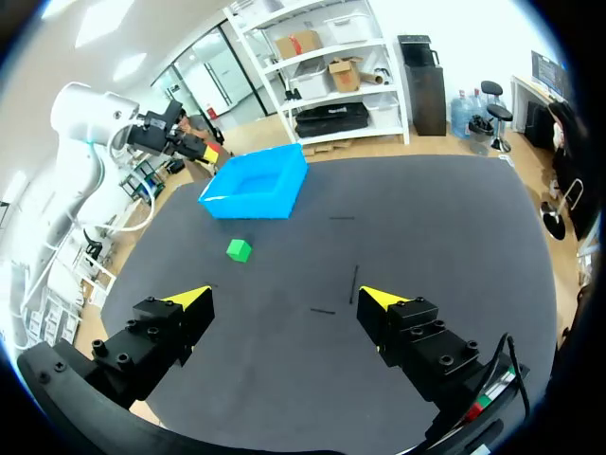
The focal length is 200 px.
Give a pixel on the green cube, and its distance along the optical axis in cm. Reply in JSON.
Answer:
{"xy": [240, 248], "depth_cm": 35.1}

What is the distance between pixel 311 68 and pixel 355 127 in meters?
0.669

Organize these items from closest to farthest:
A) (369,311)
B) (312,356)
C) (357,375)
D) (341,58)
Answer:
(369,311) < (357,375) < (312,356) < (341,58)

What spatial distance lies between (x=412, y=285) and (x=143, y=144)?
1.595 ft

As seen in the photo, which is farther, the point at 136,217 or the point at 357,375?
the point at 136,217

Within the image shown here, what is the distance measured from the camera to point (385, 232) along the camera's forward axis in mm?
291

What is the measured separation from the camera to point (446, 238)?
9.31 inches

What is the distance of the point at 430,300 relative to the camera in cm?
19.7

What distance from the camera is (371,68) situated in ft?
4.464

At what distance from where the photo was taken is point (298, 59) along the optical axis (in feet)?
3.932

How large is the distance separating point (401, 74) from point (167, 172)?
15.101ft

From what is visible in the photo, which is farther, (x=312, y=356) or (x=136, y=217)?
(x=136, y=217)

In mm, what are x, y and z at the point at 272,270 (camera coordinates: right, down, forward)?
(-34, 83, 329)

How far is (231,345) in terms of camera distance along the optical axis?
259mm

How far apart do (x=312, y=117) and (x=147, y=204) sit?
10.003ft

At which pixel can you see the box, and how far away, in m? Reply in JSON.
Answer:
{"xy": [258, 183], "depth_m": 0.516}

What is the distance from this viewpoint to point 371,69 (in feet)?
4.495

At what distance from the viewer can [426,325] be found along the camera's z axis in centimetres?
6.2

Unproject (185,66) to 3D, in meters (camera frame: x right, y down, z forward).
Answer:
(-2.218, -3.191, 2.769)
